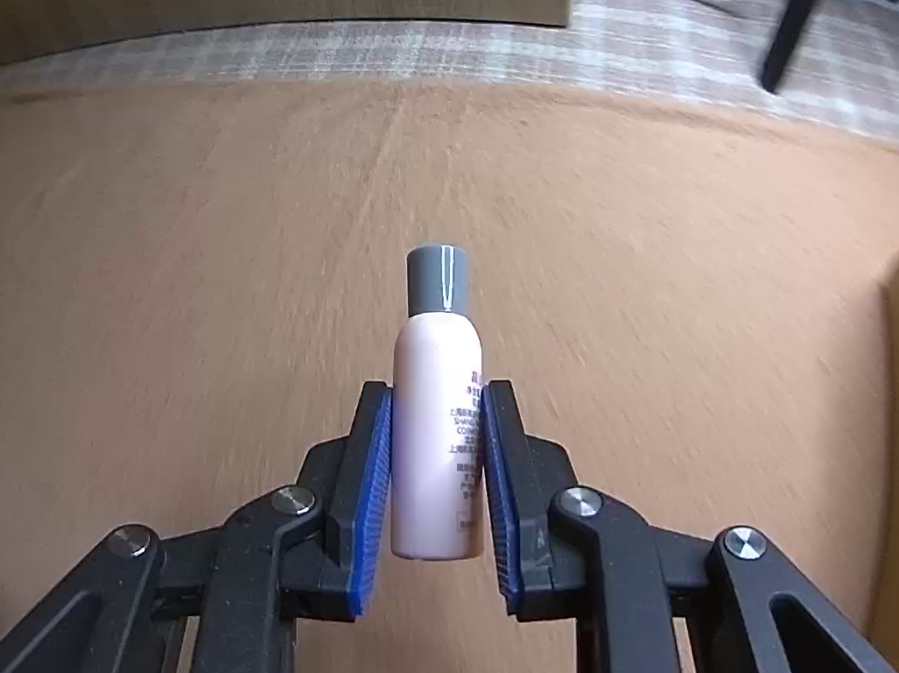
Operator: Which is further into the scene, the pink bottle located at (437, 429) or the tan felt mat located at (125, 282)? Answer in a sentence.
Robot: Comparing how far the pink bottle located at (437, 429) and the tan felt mat located at (125, 282) are from the camera, the farther is the tan felt mat.
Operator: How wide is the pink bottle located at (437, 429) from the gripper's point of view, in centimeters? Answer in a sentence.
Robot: Edge to edge, the pink bottle located at (437, 429) spans 1.8 centimeters.
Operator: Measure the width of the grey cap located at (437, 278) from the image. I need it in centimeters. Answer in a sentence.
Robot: The real width of the grey cap located at (437, 278) is roughly 1.4 centimeters.
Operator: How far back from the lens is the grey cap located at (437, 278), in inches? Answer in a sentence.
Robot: The grey cap located at (437, 278) sits 4.8 inches from the camera.
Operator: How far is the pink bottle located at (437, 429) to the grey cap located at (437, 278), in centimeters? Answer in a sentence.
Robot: The distance of the pink bottle located at (437, 429) from the grey cap located at (437, 278) is about 3.4 centimeters.
